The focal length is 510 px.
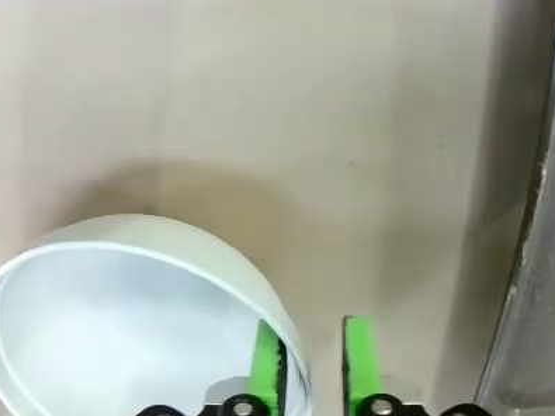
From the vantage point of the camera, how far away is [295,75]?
14.9cm

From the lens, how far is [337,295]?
0.185m

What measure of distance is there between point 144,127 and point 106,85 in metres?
0.019

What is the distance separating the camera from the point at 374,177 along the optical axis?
0.533 feet

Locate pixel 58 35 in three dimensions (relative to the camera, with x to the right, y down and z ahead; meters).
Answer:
(-0.070, -0.055, 0.146)

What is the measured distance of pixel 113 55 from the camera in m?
0.149

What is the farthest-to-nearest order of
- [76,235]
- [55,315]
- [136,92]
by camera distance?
[55,315]
[136,92]
[76,235]

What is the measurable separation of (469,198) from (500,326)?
0.051 meters

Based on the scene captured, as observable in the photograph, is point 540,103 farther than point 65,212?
No

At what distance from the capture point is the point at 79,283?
0.576ft

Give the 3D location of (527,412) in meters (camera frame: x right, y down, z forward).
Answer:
(0.119, 0.098, 0.210)

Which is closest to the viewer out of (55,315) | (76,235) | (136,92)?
(76,235)

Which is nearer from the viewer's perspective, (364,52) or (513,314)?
(364,52)

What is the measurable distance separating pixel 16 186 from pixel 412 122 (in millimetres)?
141

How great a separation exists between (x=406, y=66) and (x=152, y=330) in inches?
5.17

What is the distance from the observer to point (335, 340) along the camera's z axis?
7.70 inches

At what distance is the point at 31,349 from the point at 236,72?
12.4 cm

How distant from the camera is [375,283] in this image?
0.595ft

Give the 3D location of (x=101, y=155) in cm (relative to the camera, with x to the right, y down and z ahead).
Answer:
(-5.9, -1.8, 16.5)

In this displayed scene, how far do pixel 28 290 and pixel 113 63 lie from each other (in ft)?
0.274

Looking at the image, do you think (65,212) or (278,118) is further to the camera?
(65,212)

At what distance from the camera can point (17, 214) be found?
178 mm

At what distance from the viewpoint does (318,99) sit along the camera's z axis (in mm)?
152
